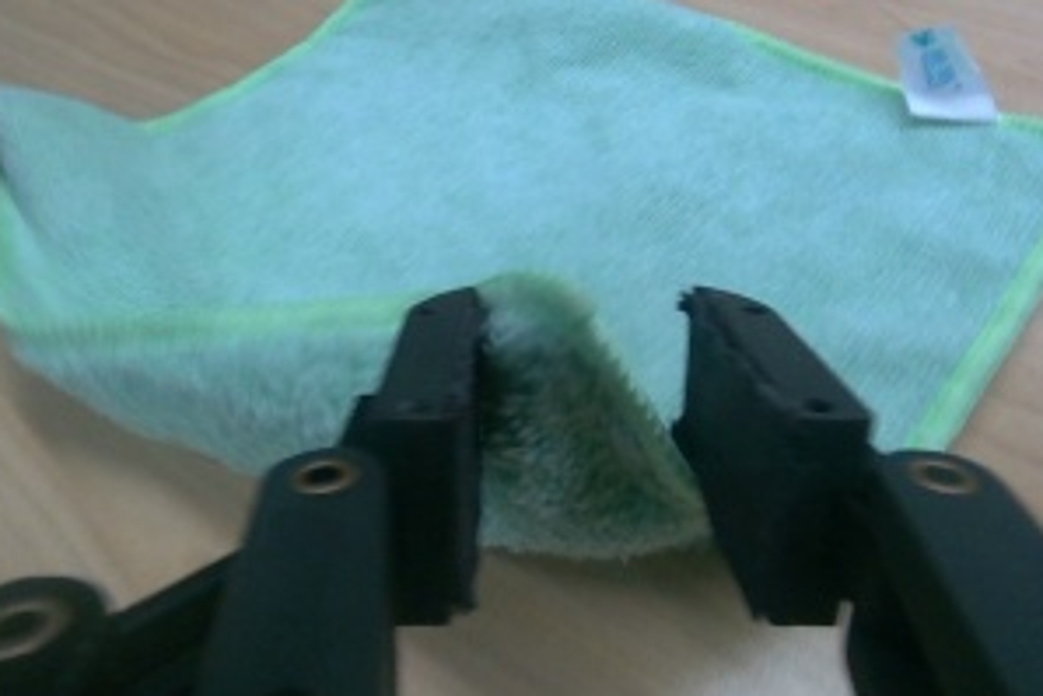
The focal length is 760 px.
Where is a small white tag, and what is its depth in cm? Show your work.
Location: (946, 89)
Edge pixels: (901, 75), (981, 75)
Span in pixels = 981 - 901 = 80 px
Actual span: about 2.6 cm
Depth = focal length * actual span / span in pixels = 760 * 2.6 / 80 = 24.7 cm
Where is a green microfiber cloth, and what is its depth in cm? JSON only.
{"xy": [533, 138], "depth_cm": 24.1}
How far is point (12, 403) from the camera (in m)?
0.188
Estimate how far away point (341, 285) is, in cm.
20.6
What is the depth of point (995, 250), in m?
0.200
